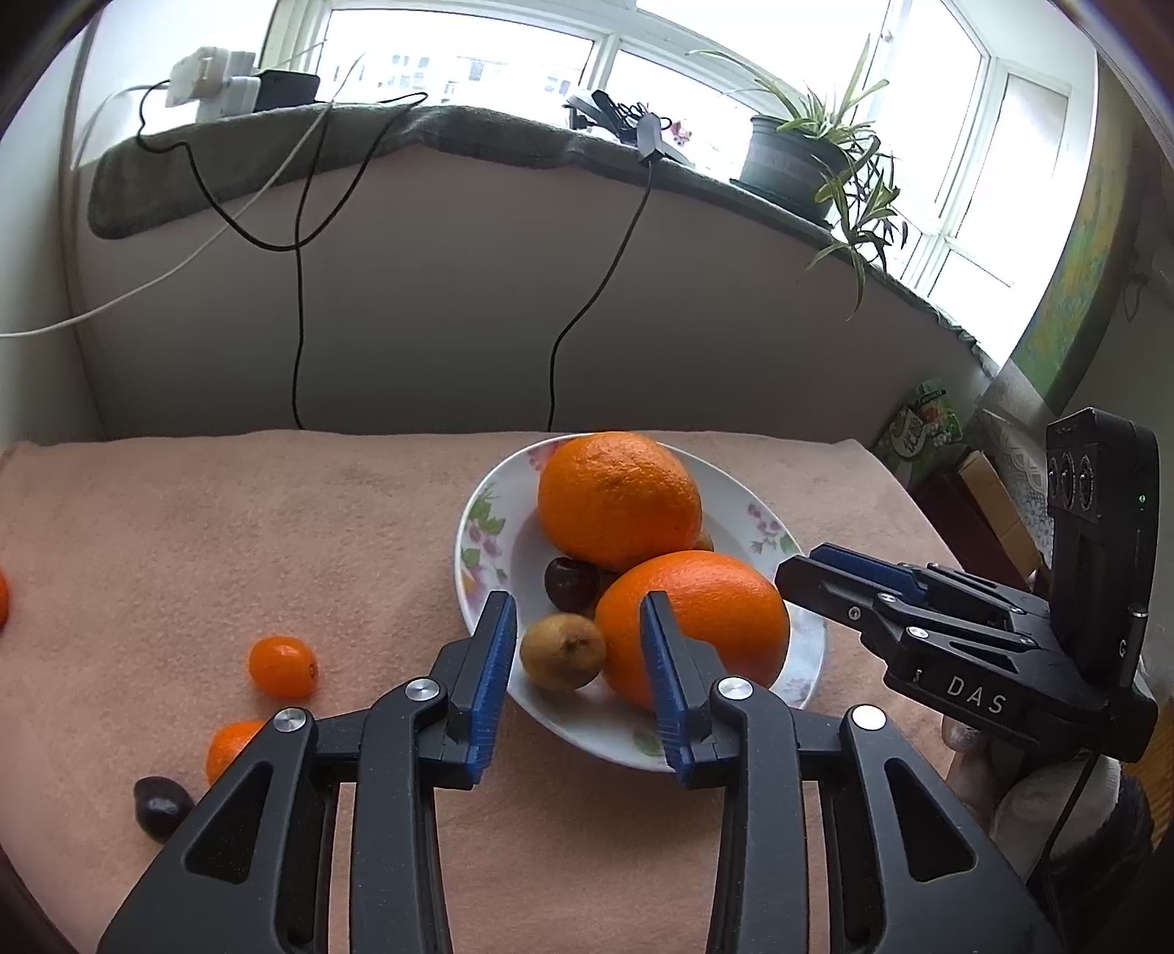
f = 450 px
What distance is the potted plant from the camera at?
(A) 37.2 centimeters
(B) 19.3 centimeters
(A)
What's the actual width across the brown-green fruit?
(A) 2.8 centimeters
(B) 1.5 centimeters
(A)
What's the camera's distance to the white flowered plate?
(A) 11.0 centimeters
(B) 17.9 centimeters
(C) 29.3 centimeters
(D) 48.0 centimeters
(B)
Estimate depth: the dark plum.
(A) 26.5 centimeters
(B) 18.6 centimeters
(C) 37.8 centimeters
(B)
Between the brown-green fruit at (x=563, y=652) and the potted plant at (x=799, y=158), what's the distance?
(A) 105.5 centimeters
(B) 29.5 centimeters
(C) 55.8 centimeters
(C)
